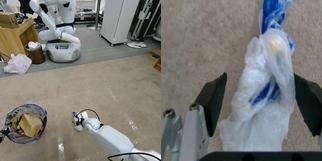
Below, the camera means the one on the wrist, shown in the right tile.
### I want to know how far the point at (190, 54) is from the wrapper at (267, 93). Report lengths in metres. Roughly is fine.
The point at (190, 54) and the wrapper at (267, 93) are 0.13 metres apart.

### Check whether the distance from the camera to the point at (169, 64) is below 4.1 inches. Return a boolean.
false

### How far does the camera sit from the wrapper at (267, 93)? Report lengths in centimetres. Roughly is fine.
From the viewpoint of this photo, the wrapper at (267, 93) is 12 centimetres away.

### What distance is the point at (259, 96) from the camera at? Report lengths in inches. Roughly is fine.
Along the camera's viewing axis, the point at (259, 96) is 5 inches out.

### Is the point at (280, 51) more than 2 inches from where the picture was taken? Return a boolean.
true

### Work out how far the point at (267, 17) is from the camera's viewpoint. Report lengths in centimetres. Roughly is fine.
Measured from the camera, the point at (267, 17) is 15 centimetres away.

